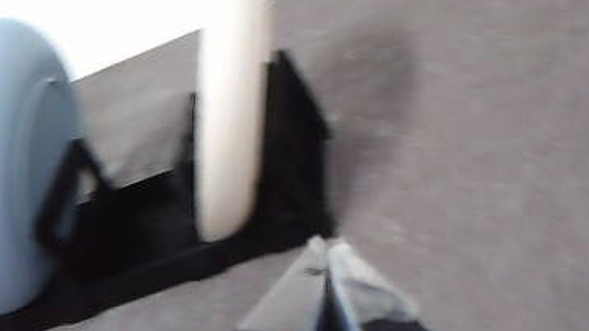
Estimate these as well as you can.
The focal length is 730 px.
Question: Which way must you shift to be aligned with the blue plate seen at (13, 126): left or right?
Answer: left

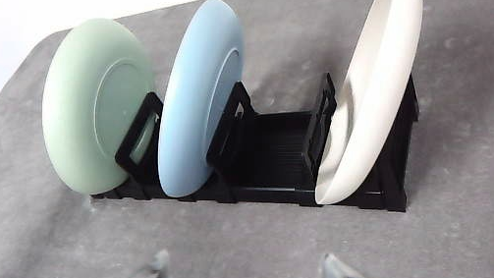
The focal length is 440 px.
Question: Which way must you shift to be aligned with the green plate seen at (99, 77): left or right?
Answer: left

